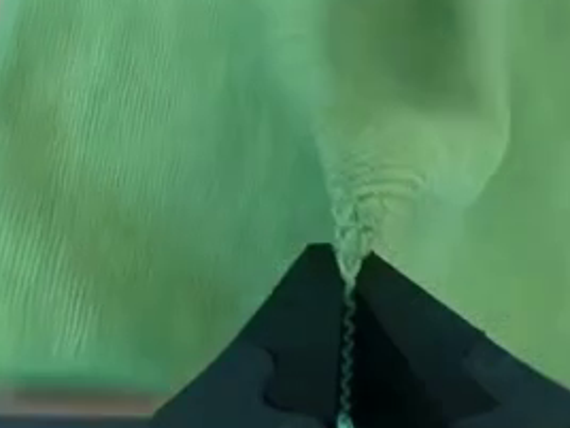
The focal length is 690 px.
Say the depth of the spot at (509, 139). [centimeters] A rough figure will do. 21 centimeters
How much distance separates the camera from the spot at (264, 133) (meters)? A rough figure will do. 0.20 meters
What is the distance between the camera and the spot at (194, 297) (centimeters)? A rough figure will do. 18 centimeters
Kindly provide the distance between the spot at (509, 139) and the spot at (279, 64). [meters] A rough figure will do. 0.07 meters
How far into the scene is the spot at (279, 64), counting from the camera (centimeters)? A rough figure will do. 21 centimeters
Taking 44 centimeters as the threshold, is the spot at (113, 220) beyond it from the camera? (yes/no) No
